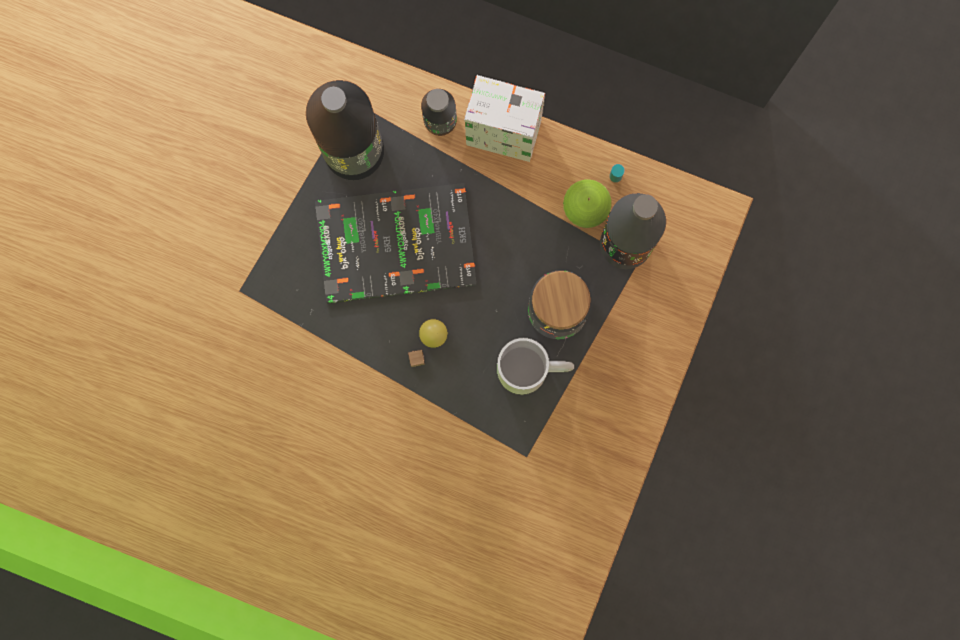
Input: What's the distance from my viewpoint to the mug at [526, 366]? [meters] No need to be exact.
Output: 2.3 metres
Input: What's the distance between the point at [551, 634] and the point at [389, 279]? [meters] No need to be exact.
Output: 0.6 metres
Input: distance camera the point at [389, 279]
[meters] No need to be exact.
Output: 2.4 metres
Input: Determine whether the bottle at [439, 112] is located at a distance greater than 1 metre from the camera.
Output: yes
